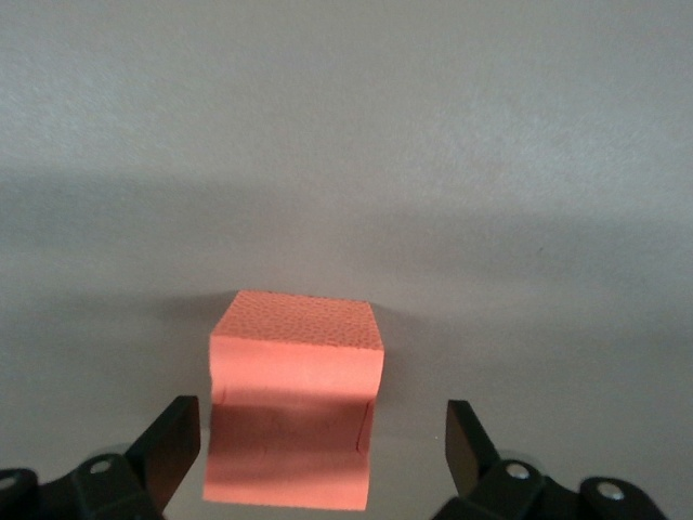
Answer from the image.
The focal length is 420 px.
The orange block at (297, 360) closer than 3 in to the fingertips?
Yes
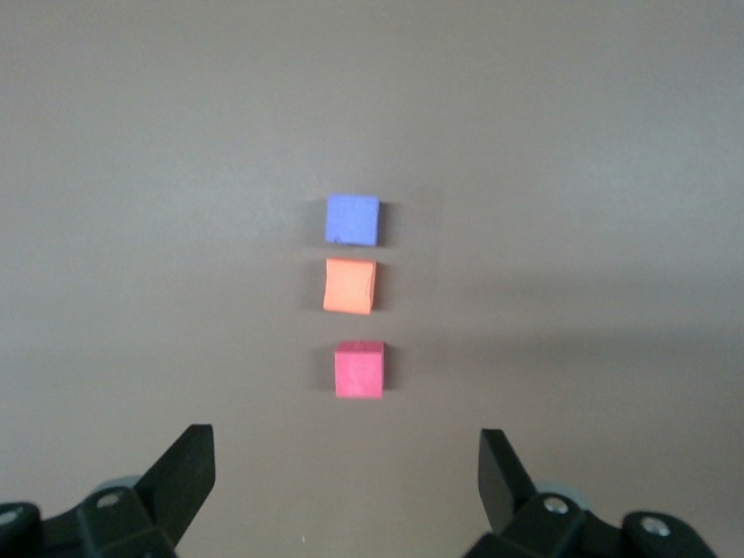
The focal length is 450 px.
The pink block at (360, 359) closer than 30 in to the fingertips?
Yes
